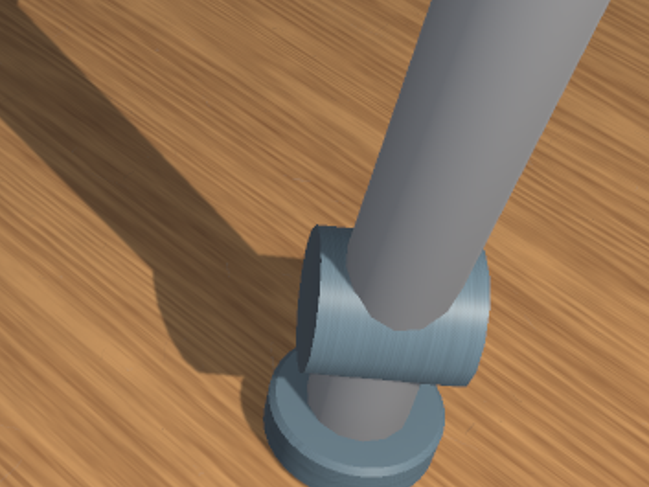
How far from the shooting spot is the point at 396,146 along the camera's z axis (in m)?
0.570

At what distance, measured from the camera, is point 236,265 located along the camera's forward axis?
886 millimetres

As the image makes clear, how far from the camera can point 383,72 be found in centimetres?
110.2

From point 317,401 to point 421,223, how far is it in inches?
7.90

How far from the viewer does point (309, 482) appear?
2.444ft

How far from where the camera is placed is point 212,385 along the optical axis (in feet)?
2.621

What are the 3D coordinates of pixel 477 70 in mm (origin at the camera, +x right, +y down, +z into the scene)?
(64, -73, 501)

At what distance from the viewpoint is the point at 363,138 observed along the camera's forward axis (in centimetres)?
102.5

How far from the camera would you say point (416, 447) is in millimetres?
748

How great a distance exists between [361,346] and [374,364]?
0.016 meters

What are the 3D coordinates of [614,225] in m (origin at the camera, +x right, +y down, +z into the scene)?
(0.243, -0.015, 0.999)

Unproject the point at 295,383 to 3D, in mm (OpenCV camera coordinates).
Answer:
(-19, 93, 768)

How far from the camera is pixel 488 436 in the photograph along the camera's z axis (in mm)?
810

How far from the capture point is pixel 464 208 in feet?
1.880
